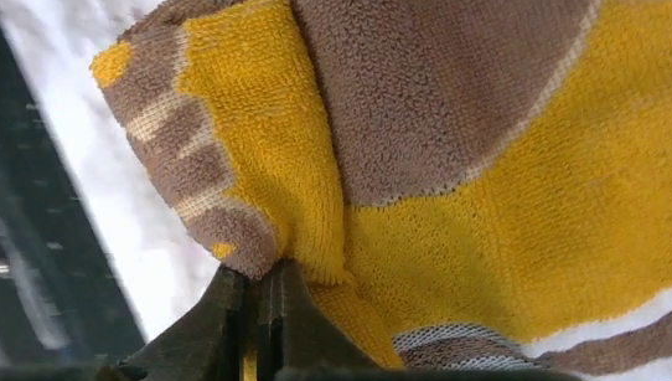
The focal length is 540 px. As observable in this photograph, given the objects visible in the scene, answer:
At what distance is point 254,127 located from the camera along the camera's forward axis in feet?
0.41

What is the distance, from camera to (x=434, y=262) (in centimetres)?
14.3

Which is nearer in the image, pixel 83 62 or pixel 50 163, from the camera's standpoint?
pixel 83 62

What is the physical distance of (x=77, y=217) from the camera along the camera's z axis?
235 mm

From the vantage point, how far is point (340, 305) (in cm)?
13.9

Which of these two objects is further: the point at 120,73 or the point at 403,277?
the point at 403,277

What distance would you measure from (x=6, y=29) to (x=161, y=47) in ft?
0.49

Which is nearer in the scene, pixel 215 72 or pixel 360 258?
pixel 215 72

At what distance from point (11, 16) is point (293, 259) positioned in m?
0.18

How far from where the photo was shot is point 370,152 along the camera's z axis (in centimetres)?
13.3

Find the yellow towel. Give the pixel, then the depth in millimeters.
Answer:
(526, 185), 132 millimeters

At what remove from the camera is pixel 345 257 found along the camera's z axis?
145 millimetres

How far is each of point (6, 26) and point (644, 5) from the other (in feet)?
0.77

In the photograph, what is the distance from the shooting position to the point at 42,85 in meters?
0.22

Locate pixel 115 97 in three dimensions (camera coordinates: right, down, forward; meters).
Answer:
(-0.052, -0.022, 0.124)

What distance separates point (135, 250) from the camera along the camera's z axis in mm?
225

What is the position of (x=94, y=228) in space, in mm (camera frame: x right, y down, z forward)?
(-109, 17, 233)
